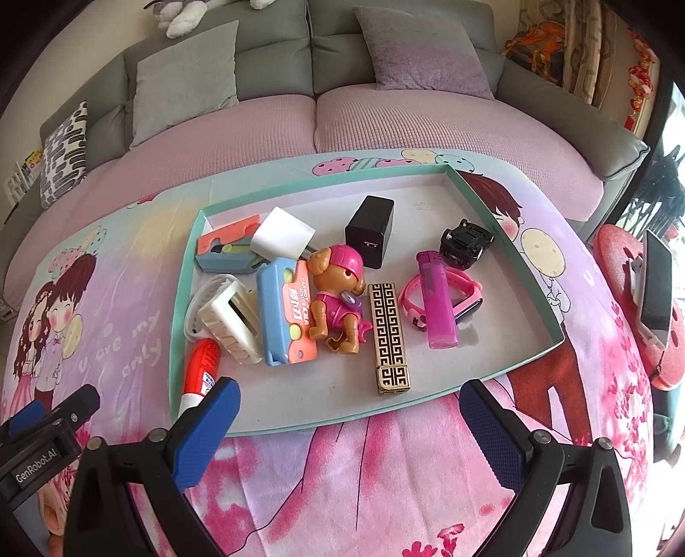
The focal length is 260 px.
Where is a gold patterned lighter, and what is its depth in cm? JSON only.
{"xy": [389, 338], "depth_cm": 17.7}
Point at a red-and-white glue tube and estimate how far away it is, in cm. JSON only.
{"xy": [201, 368], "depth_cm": 15.8}
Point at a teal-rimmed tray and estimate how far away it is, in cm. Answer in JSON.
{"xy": [509, 253], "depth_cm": 20.5}
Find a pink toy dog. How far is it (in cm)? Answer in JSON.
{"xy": [338, 295], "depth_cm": 18.6}
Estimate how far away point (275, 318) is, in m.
0.159
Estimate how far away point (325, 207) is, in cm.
27.1
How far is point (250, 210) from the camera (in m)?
0.265
